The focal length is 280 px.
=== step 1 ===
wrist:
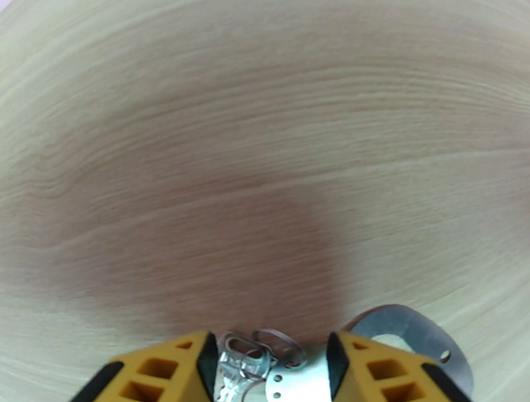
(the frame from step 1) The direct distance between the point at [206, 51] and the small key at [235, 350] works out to 0.140 m.
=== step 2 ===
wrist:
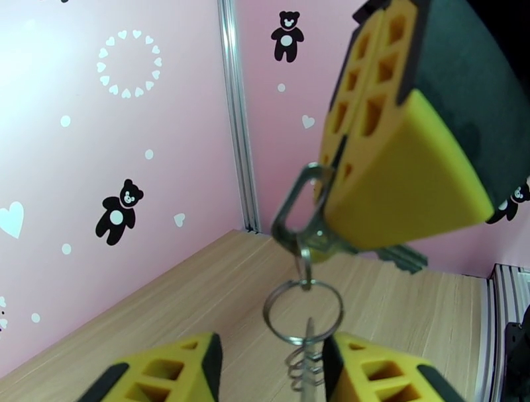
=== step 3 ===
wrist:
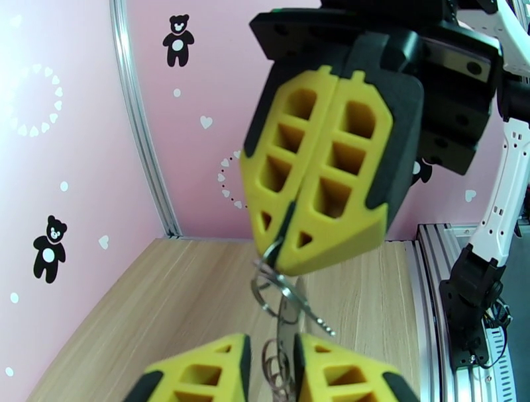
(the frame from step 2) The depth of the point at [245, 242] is 0.755 m.
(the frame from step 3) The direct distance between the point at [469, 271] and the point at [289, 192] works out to 0.363 m.
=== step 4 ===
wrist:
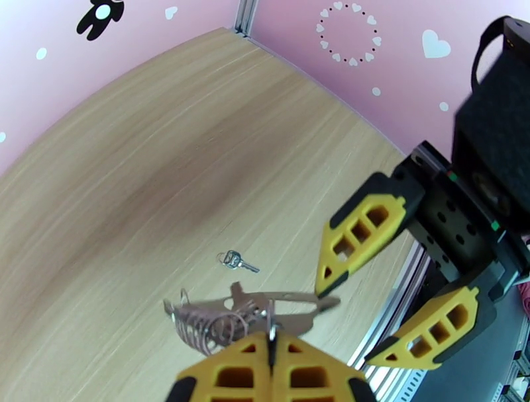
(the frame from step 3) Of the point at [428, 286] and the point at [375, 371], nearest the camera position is the point at [375, 371].
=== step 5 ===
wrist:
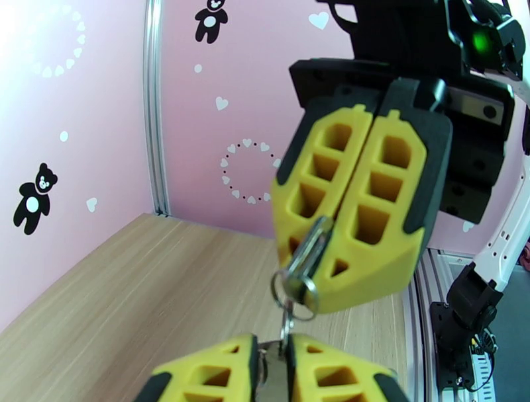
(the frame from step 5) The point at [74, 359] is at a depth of 0.299 m.
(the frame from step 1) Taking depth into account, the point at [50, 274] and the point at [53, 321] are 0.030 m apart.
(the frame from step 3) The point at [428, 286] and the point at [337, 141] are 0.504 m apart.
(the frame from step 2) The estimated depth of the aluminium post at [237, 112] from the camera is 0.773 m.
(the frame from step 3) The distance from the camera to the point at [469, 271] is 0.305 m.
